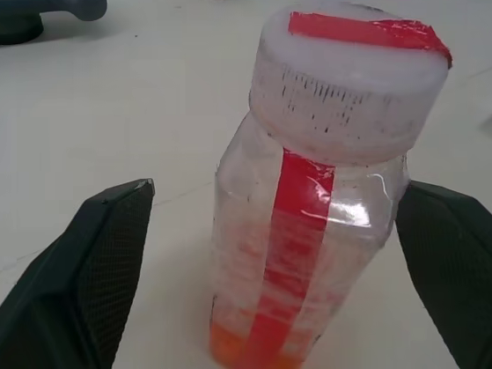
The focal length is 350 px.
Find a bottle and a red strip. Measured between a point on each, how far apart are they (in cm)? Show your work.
Bottle: pixel (313, 177), depth ≈ 7.8 cm
Red strip: pixel (301, 206), depth ≈ 7.6 cm
Offset in the image plane ≈ 0.7 cm
Depth offset = 7.8 - 7.6 = 0.2 cm
Total distance = sqrt(offset in the image plane^2 + depth offset^2) = sqrt(0.7^2 + 0.2^2) = 0.7 cm
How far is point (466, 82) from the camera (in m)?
0.38
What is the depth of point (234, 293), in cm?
11.2
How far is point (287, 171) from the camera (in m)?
0.08
